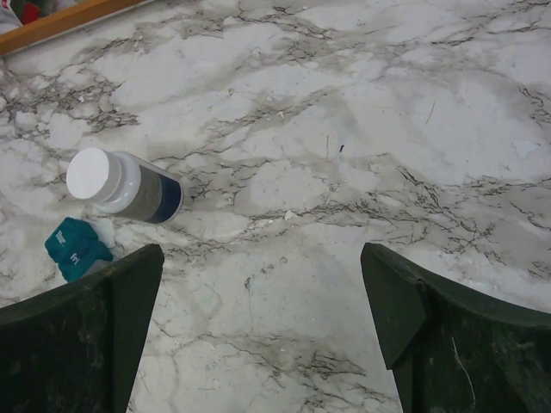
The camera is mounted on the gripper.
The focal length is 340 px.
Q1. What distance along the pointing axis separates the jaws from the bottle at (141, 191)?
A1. Roughly 95 mm

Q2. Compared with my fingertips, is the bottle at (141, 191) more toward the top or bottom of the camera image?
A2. Top

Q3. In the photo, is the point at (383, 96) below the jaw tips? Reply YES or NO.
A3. NO

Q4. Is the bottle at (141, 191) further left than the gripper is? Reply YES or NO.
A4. YES

